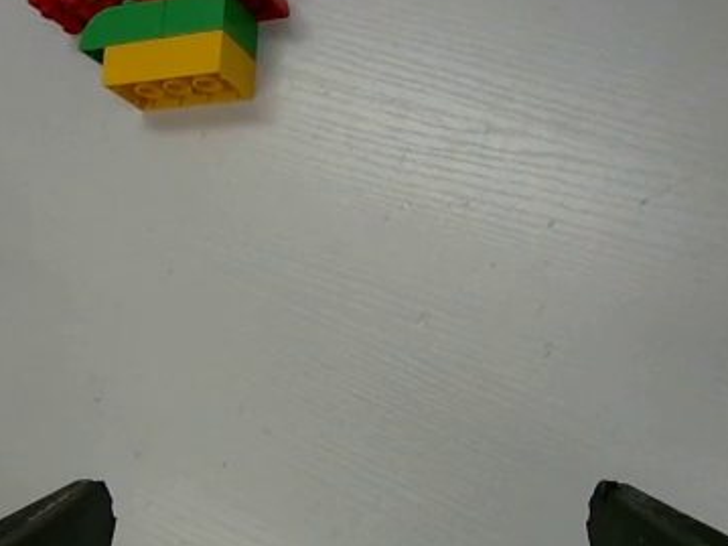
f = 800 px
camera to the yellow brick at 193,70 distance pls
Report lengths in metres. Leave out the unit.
0.352
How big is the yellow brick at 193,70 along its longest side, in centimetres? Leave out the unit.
7.0
